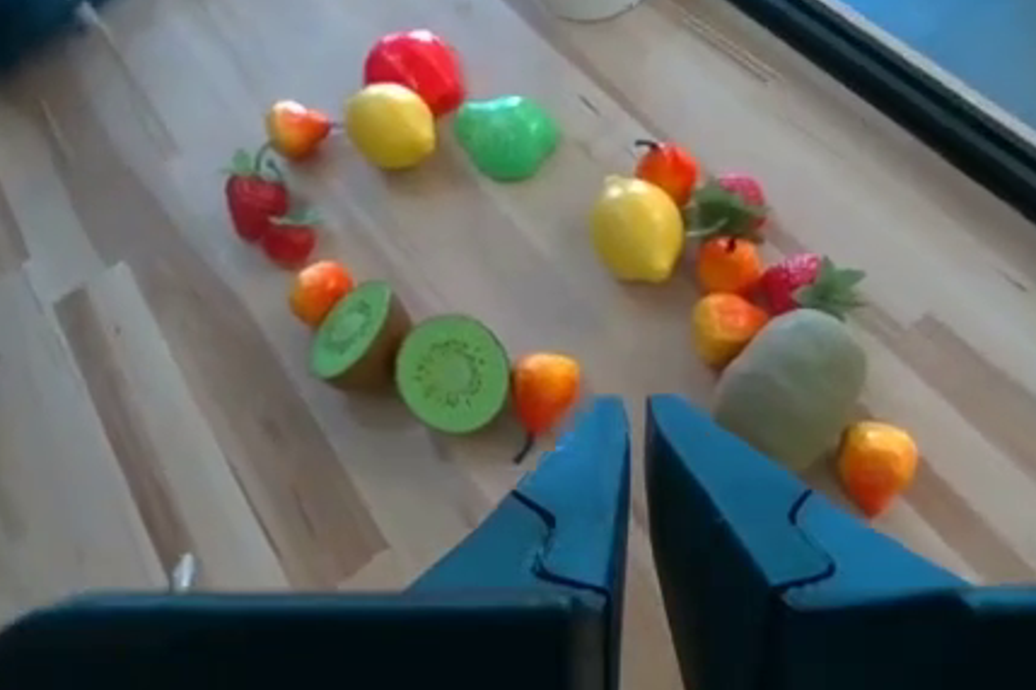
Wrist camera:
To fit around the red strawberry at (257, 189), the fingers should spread 31 millimetres.
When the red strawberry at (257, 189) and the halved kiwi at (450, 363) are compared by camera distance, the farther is the red strawberry.
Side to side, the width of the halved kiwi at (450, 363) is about 47 millimetres.
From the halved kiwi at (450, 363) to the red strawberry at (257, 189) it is 157 millimetres.
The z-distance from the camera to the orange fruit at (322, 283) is 373 millimetres.
